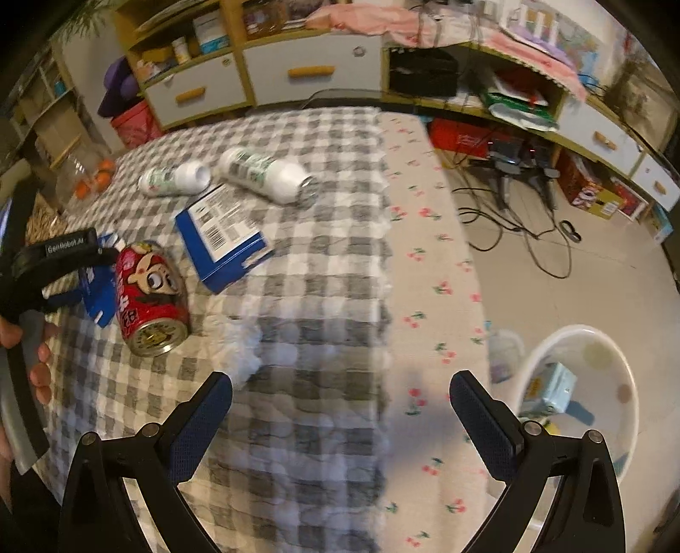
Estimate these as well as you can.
What's the camera depth reading for the crumpled white tissue at (245, 353) (cm)?

14.6 cm.

What's the camera depth reading for the flat blue carton at (223, 236) (cm)?

17.5 cm.

What's the camera depth reading for the red drink can at (151, 298) (cm)?

14.0 cm.

What's the camera depth reading for pixel (340, 424) (cm)?

14.0 cm.

